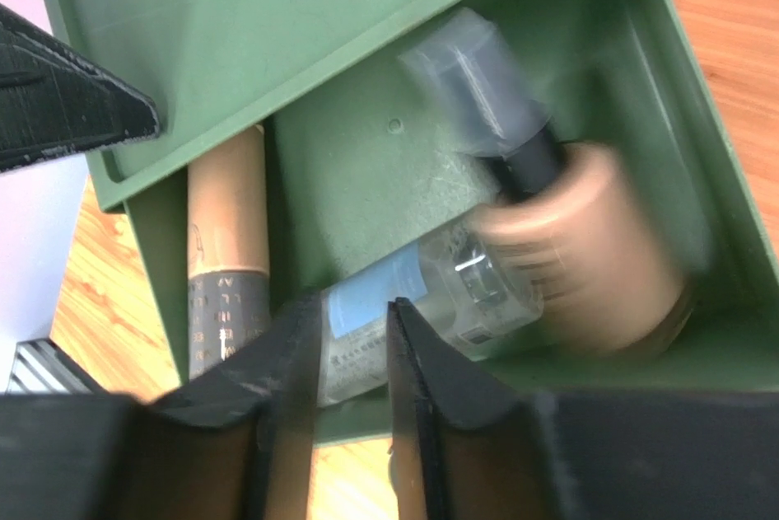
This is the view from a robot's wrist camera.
teleop check: sideways distance from claw to the blue label near (389, 281), in cm?

1.2 cm to the right

Determine the left-right offset of the bottle near (477, 302) from the fingertips. [cm]

3.8 cm to the right

how far do I still have to push forward to be even with the bottle near (477, 302)
[cm]

approximately 0.8 cm

Ignoring left-right and up-down, how far ahead of the fingers along the gripper's axis is the blue label near (389, 281), in cm?

approximately 2.1 cm

